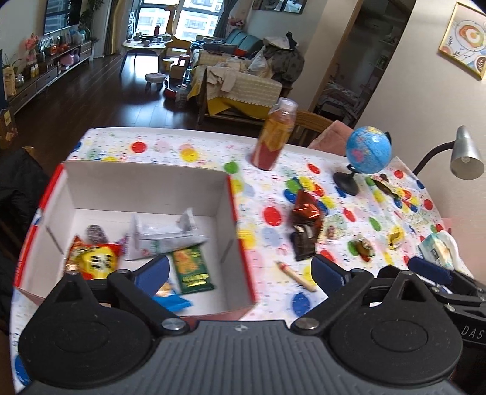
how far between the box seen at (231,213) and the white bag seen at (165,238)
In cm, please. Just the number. 10.5
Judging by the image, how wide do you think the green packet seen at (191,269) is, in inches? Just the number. 1.9
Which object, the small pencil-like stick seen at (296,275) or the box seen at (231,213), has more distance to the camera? small pencil-like stick
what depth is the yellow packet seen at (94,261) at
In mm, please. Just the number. 237
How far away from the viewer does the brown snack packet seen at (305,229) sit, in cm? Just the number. 41.4
